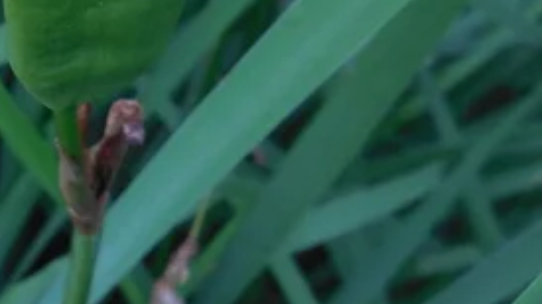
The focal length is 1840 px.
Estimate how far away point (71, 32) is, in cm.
25.0
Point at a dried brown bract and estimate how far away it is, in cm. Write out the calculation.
Position in the image: (99, 164)
Edges: (73, 226), (129, 99)
Apparent size = √((129 − 73)² + (226 − 99)²) = 139 px
Actual size ≈ 2.0 cm
Depth = focal length × actual size / apparent size = 1840 × 2.0 / 139 = 26.5 cm
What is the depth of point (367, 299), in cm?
43.6
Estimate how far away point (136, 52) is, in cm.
25.4
